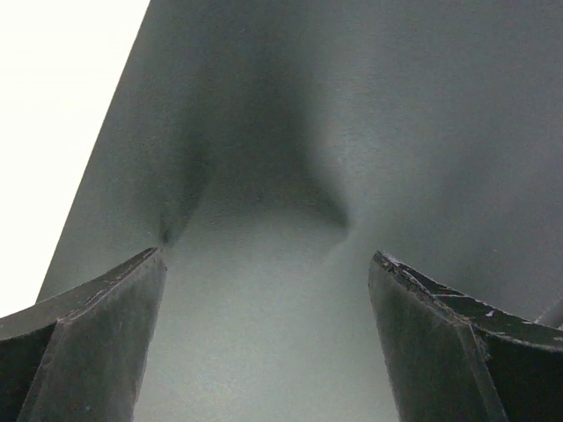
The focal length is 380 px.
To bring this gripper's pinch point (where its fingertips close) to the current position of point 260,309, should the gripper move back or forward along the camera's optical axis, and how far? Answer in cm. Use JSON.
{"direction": "forward", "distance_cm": 3.0}

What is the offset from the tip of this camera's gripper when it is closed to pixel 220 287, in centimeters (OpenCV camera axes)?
(-2.0, 1.5, 2.1)

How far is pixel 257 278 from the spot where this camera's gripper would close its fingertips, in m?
0.024

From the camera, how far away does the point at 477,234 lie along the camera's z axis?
0.180 meters

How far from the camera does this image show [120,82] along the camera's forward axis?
0.419 ft

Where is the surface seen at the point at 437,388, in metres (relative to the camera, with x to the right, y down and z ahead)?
(0.037, 0.042, 0.090)

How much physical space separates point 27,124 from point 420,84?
0.144m

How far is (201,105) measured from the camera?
136 millimetres

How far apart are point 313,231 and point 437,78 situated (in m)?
0.077

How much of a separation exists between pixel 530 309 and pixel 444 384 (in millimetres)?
154

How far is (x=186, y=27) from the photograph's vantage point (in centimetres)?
12.5

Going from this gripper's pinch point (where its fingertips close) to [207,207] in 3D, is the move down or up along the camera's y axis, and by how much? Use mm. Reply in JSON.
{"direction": "up", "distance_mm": 21}

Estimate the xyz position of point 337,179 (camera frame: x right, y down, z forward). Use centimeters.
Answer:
(2.3, -1.3, 15.7)

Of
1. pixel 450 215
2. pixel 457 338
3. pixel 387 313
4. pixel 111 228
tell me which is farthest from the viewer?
pixel 450 215

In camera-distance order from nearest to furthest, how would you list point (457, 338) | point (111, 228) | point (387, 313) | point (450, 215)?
1. point (457, 338)
2. point (387, 313)
3. point (111, 228)
4. point (450, 215)

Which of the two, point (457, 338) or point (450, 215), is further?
point (450, 215)

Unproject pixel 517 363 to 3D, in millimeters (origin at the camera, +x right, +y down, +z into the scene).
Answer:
(38, 24, 62)

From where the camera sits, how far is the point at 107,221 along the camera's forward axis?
0.485 feet

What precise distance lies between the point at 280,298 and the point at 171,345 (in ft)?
0.186

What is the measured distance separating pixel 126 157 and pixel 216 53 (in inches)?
1.99

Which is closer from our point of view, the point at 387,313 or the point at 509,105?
the point at 387,313

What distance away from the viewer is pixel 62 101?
127 mm

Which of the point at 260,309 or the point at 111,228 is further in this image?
the point at 260,309

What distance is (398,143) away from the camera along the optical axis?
0.155 m

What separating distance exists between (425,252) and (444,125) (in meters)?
0.059

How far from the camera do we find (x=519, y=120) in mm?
159

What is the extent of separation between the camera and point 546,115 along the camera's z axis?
0.160 m
